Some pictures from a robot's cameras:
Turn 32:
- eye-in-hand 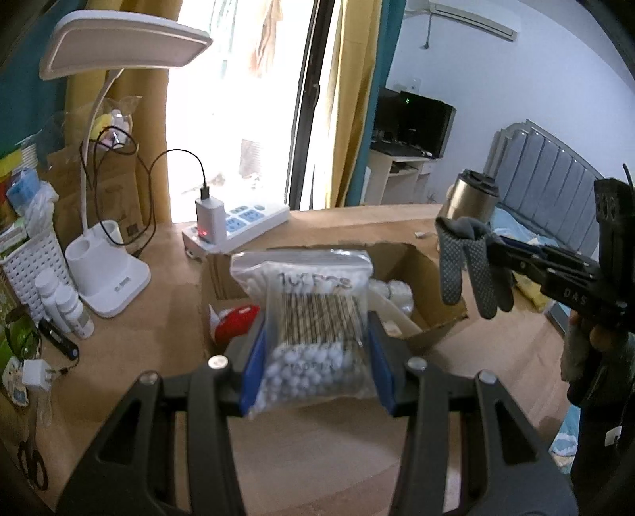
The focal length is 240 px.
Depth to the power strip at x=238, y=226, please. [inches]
14.1 inches
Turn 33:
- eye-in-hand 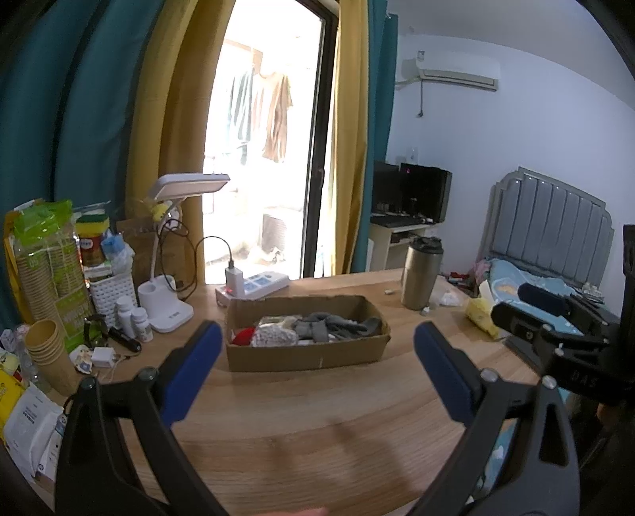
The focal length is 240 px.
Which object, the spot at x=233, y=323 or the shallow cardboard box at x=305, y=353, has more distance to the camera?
the spot at x=233, y=323
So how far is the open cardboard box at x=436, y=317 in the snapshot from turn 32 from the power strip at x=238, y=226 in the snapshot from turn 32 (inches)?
12.1 inches
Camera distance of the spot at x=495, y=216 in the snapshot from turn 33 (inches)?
67.4 inches
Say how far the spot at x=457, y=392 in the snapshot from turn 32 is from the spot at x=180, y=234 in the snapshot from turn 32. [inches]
16.5 inches
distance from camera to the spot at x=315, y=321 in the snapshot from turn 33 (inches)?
15.9 inches
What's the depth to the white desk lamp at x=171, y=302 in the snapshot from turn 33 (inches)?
17.4 inches
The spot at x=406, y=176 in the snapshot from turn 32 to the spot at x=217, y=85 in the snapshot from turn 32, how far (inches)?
52.8 inches
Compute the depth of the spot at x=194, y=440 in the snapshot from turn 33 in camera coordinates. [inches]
8.3 inches
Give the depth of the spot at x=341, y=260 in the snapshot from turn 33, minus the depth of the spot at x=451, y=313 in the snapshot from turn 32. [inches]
40.3 inches
